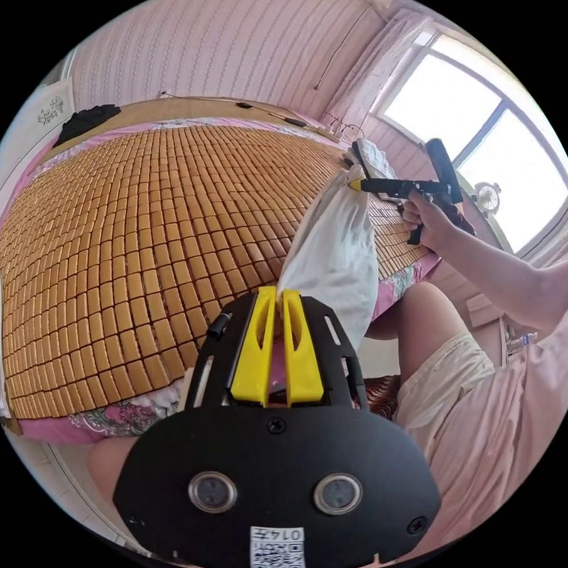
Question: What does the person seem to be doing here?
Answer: Handling a white cloth with grippers

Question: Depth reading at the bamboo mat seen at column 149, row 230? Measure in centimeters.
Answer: about 23.8 centimetres

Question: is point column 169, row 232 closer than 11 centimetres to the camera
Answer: nope

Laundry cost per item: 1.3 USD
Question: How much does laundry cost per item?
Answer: Laundry costs 1.3 USD per item.

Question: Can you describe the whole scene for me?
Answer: This is a fisheye view of a bedroom, with a bed covered by a brown tiled mat over pink floral bedding. A person in light clothing holds a black gripper with a yellow tip that is pinching a white cloth, while another black and yellow gripper sits in the foreground. Pink striped walls and a bright window with pale curtains are in the background.

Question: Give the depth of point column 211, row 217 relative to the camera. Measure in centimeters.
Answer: about 29.5 centimetres

